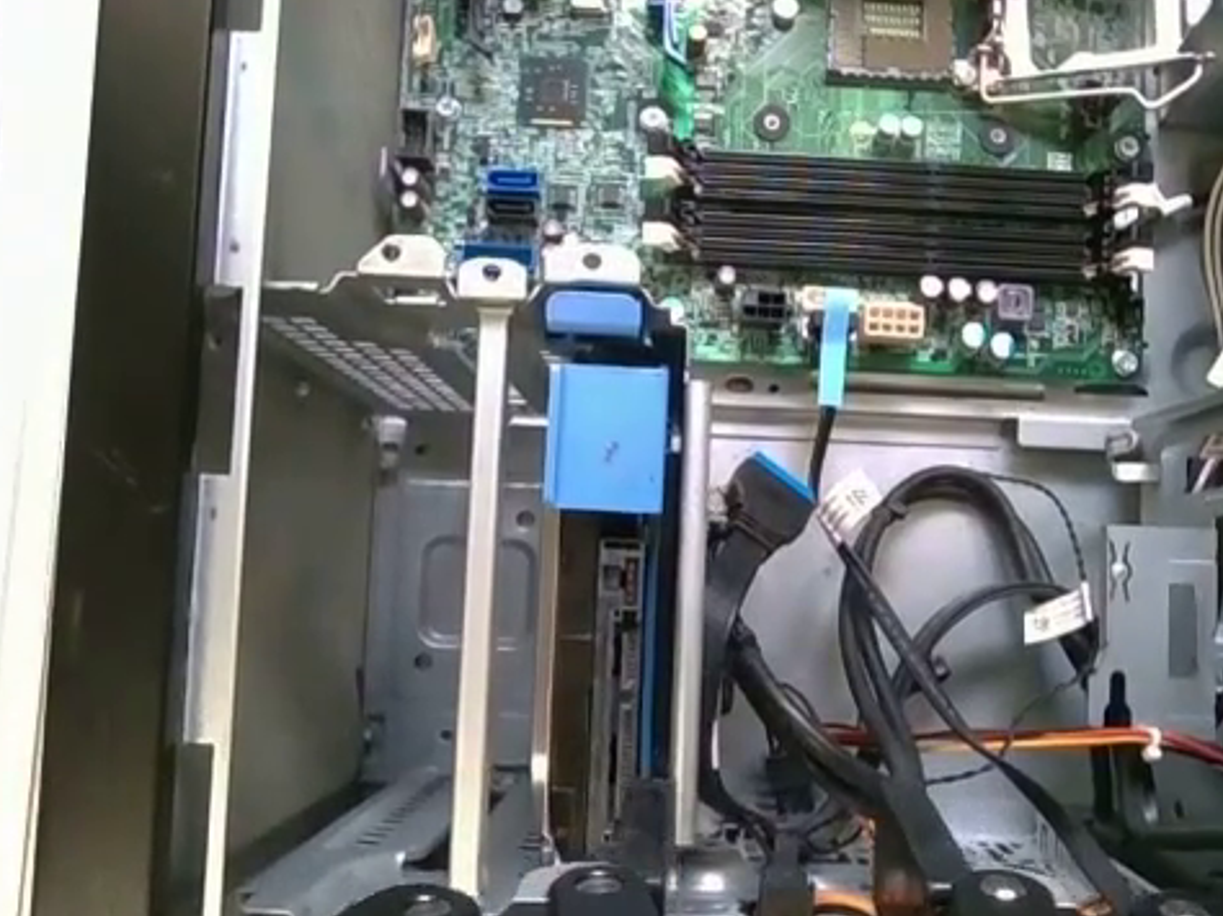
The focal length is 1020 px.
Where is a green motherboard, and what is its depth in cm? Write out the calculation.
Position in the image: (535, 78)
Edges: (401, 147), (1139, 147)
Size in pixels = 1139 - 401 = 738 px
Physical size ≈ 24.0 cm
Depth = focal length × physical size / size in pixels = 1020 × 24.0 / 738 = 33.2 cm
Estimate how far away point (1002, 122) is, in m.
0.34
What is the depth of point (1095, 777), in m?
0.31
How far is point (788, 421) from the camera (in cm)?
33.9
